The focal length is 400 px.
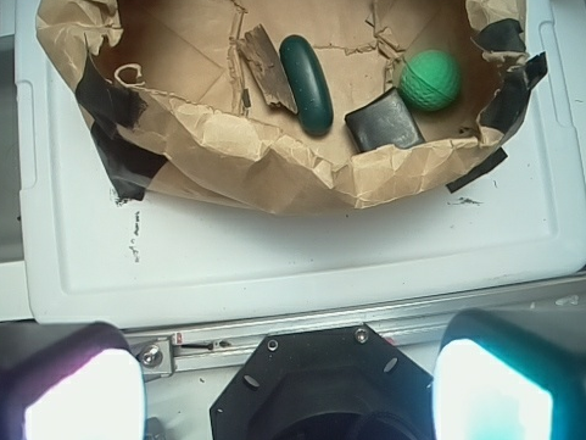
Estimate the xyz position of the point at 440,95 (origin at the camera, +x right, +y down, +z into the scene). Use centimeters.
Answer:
(9.6, -8.1, 26.0)

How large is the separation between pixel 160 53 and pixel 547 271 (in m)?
0.32

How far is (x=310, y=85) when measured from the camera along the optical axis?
0.27 metres

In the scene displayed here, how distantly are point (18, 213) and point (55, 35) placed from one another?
156mm

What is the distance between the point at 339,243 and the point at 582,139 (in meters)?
0.20

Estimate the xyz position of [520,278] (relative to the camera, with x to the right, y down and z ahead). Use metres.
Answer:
(0.162, 0.042, 0.286)

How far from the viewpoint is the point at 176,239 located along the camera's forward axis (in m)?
0.28

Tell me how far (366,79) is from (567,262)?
0.644 ft

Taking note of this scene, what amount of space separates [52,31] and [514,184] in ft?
1.02

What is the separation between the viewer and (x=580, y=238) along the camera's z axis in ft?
0.94

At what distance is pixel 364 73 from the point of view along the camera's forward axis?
29.2cm

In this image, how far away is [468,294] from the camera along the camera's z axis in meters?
0.28

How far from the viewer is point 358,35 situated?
29.3 cm

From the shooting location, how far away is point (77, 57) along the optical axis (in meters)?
0.19

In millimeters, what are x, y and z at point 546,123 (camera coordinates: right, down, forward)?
(188, -71, 292)

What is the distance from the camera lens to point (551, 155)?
291 millimetres

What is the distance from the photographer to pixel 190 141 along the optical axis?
0.18 metres

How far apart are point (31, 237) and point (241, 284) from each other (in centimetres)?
15.8
